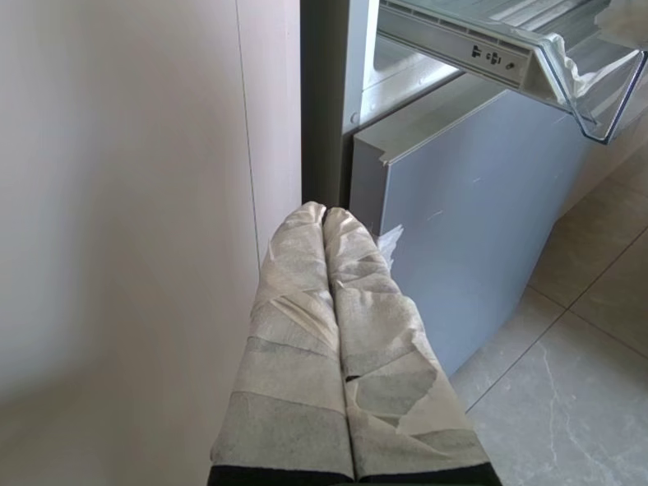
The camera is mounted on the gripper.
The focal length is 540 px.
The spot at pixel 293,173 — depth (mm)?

563 mm

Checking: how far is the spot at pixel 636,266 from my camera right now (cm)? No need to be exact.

150 cm

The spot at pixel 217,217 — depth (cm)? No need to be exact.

51 cm

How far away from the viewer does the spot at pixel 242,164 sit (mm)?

495 mm

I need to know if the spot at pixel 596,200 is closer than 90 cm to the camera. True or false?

False

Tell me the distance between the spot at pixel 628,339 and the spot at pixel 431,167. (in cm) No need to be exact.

102 cm

